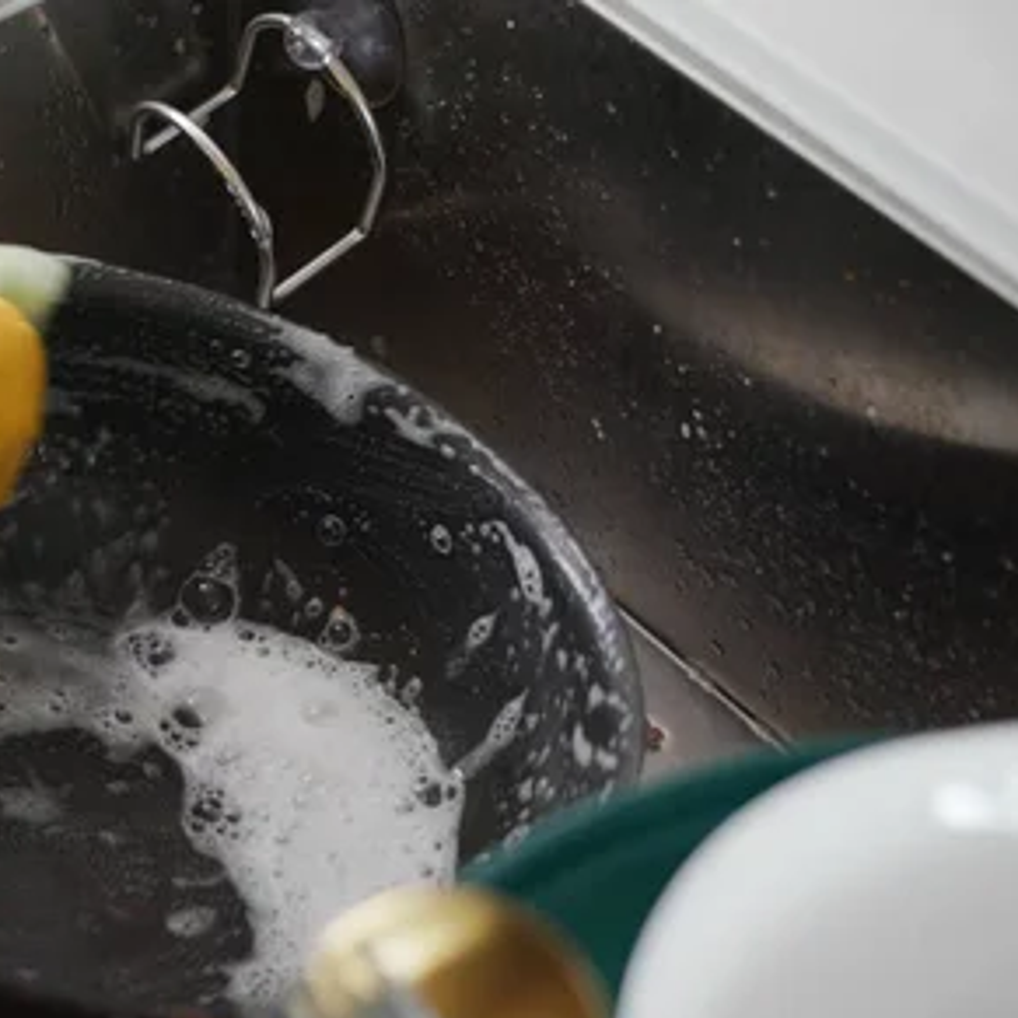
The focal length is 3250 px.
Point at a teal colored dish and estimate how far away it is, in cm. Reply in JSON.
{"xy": [631, 851], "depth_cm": 83.6}
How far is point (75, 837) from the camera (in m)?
1.081
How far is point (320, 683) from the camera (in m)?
1.123
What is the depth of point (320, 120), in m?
1.248
